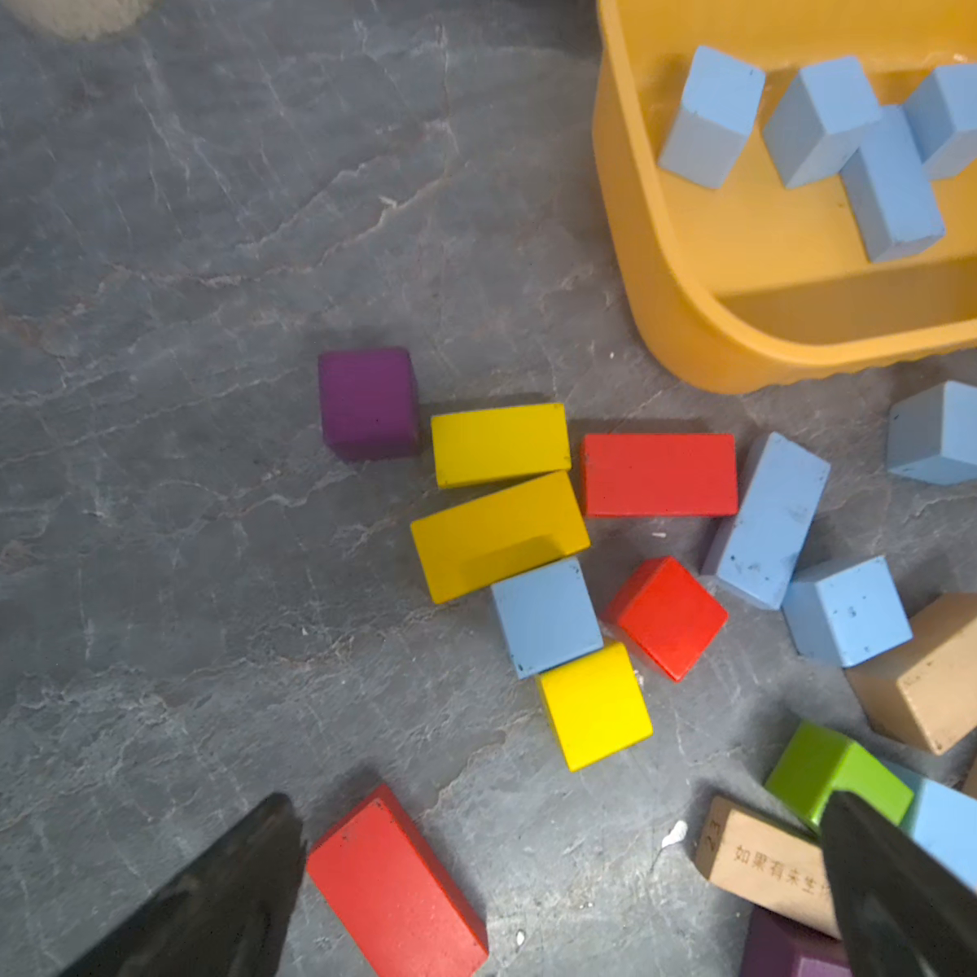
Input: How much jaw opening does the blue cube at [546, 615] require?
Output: 0.031 m
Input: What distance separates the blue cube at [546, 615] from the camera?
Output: 0.178 m
